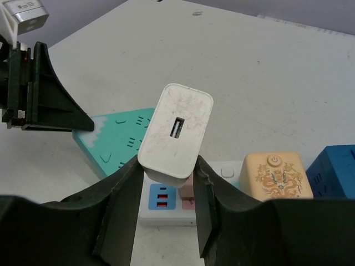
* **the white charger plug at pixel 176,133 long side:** 59 mm.
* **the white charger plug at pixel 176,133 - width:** 31 mm.
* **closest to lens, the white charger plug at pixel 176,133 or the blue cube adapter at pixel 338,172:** The white charger plug.
